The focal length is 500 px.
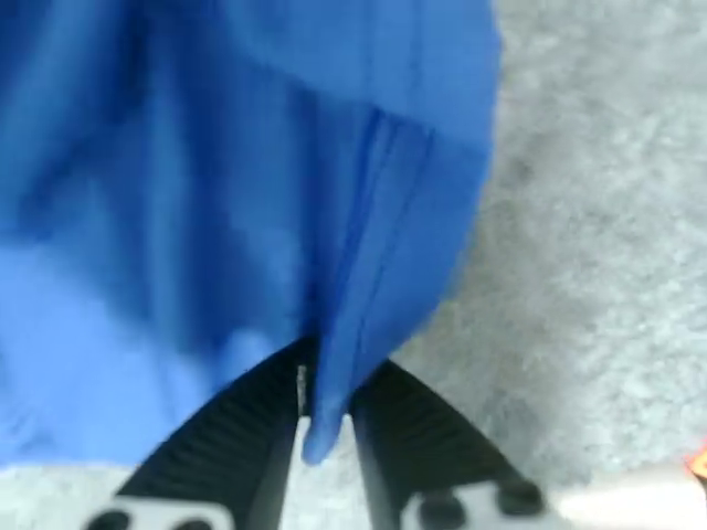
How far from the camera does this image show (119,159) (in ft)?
0.322

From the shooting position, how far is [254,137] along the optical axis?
9.9 centimetres

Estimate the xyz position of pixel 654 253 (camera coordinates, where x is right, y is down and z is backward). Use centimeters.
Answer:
(7.9, -0.3, -13.0)

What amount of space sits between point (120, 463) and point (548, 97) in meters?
0.144

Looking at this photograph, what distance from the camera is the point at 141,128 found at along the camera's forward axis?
95 mm

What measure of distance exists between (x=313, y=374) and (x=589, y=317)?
79mm

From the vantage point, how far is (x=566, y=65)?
0.099 metres

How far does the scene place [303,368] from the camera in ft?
0.395

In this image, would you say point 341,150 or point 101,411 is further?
point 101,411

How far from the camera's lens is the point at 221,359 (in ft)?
0.417

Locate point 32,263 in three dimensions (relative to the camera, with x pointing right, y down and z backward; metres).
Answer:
(-0.067, -0.001, -0.106)

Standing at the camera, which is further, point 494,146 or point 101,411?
point 101,411

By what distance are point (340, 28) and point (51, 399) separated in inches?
4.43

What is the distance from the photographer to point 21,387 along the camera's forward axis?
12.3cm

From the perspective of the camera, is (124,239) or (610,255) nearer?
(124,239)

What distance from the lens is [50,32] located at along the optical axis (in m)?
0.082

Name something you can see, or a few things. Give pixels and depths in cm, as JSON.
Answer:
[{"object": "blue shirt", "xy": [277, 221], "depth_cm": 10.9}]
